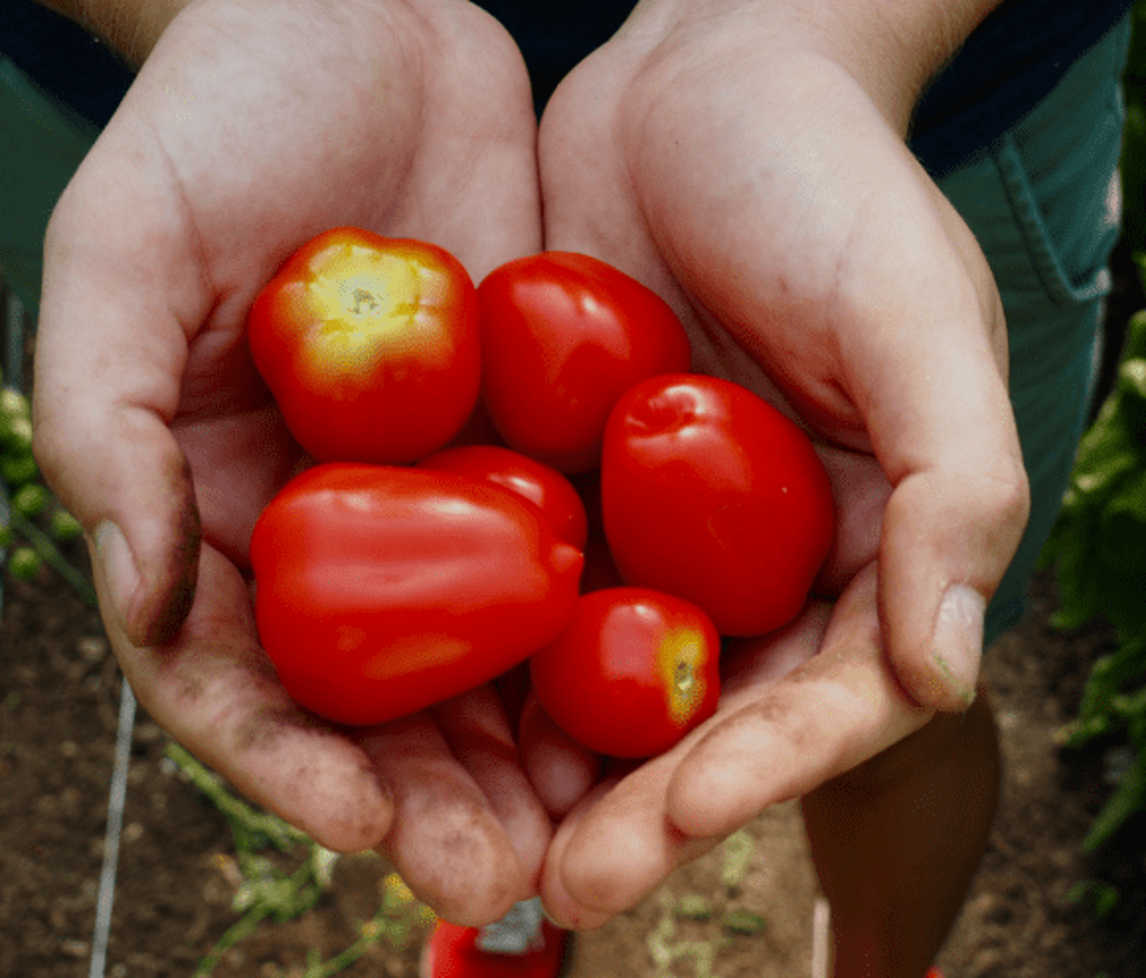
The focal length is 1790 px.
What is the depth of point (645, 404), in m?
0.36
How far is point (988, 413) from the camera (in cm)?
31.8
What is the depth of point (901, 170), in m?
0.35
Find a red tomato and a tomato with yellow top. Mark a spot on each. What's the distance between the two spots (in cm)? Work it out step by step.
Red tomato: pixel (402, 587), depth ≈ 32.4 cm
Tomato with yellow top: pixel (368, 346), depth ≈ 35.3 cm
Offset across the image ≈ 4.7 cm
Depth offset = 35.3 - 32.4 = 2.9 cm
Straight-line distance = √(offset across the image² + depth offset²) = √(4.7² + 2.9²) = 5.5 cm
